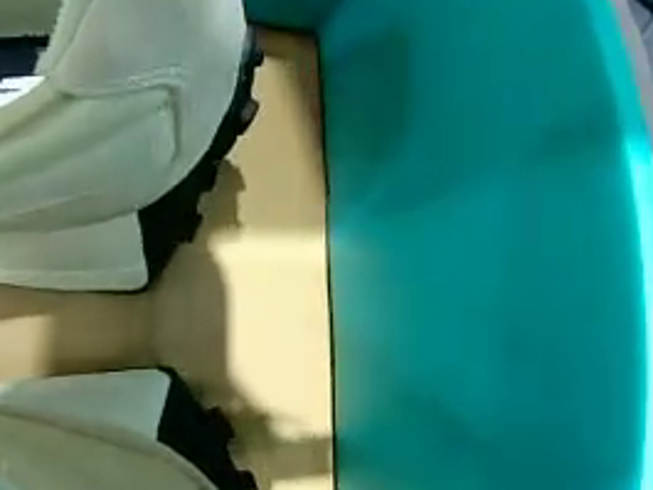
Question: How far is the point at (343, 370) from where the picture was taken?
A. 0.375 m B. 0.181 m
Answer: B

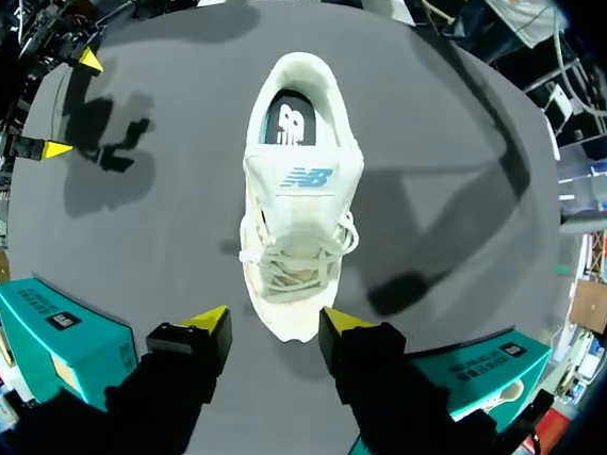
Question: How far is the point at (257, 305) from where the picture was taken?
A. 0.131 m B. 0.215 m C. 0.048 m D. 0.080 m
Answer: B

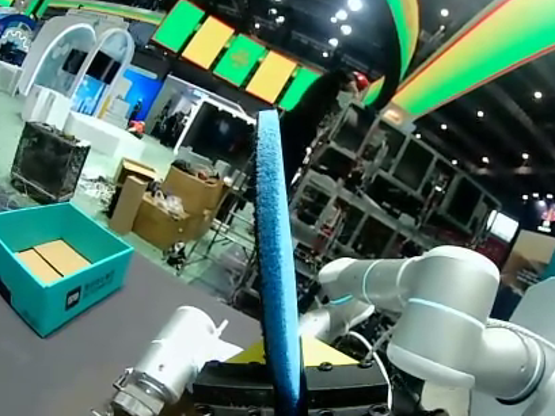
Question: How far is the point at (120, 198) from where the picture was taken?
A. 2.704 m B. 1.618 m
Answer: A

